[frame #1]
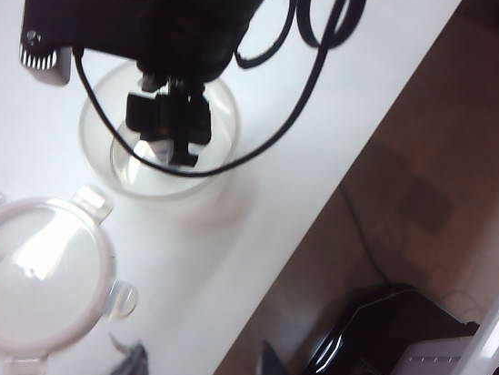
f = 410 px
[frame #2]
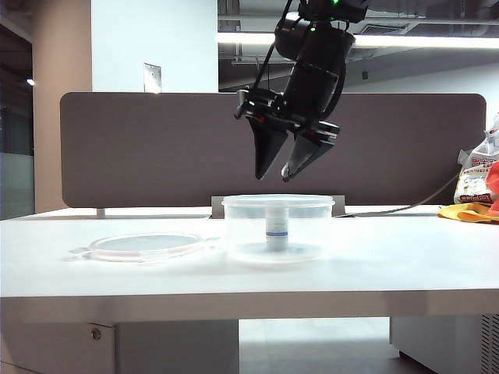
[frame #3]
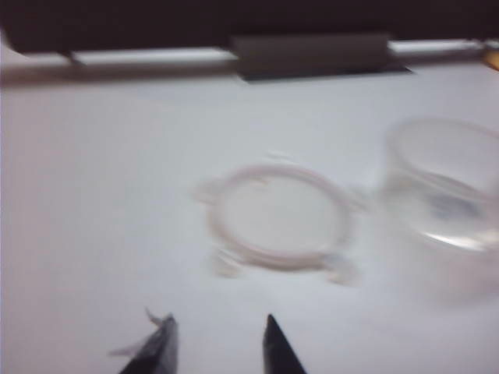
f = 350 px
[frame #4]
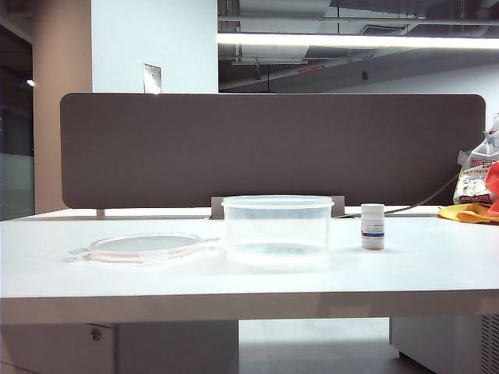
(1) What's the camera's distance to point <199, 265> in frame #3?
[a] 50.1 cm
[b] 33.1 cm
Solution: b
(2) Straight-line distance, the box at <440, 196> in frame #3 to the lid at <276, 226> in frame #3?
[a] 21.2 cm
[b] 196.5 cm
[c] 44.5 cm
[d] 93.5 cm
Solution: a
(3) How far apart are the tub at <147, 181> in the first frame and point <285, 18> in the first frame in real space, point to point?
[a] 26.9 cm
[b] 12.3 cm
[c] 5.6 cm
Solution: a
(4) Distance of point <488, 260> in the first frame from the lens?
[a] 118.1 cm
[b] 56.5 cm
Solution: a
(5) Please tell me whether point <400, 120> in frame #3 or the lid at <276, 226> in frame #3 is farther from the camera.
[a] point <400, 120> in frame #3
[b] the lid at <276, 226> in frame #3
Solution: a
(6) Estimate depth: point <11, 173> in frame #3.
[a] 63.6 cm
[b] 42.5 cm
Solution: b
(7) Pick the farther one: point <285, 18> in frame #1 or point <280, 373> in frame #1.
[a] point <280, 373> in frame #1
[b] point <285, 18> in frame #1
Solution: b
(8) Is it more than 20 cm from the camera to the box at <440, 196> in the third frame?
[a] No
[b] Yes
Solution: b
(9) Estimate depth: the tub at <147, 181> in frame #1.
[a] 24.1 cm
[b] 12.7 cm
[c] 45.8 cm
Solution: c
